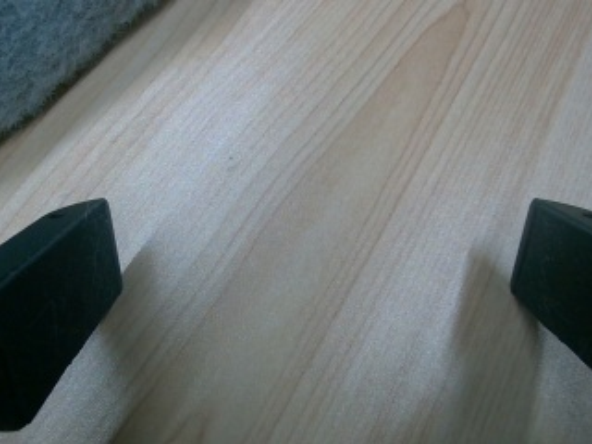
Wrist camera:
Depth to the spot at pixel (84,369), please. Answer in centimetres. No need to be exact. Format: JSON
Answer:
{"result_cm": 9}
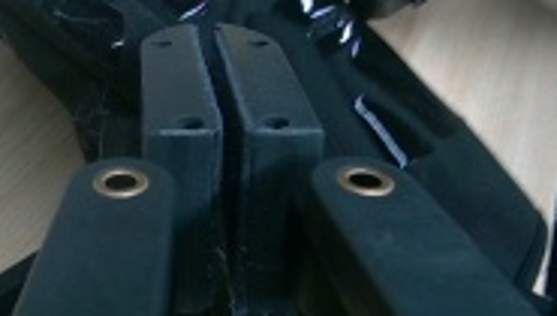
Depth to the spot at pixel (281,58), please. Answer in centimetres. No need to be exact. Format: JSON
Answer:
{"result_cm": 10}
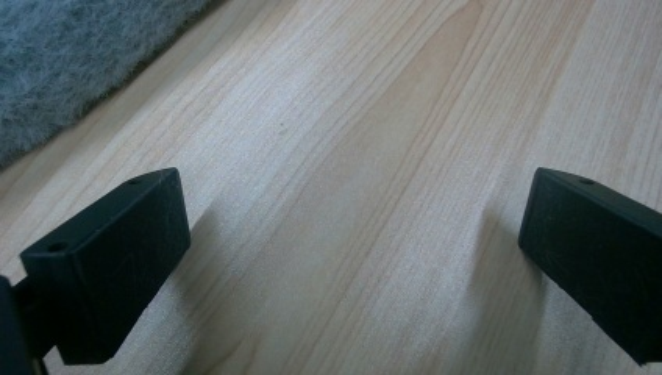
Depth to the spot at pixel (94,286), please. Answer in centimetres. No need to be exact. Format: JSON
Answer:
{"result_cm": 5}
